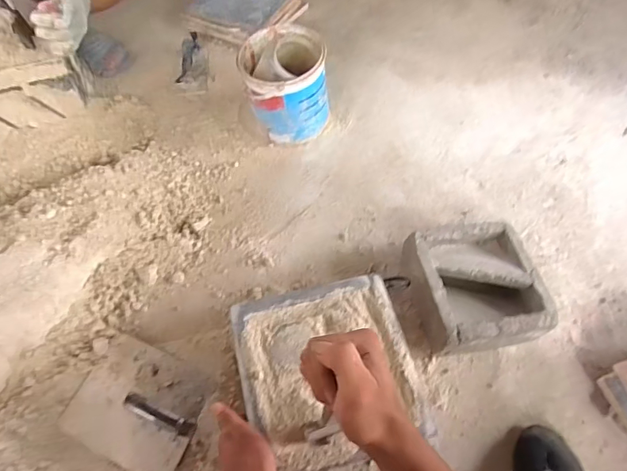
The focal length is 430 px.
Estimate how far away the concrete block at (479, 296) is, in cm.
74.6
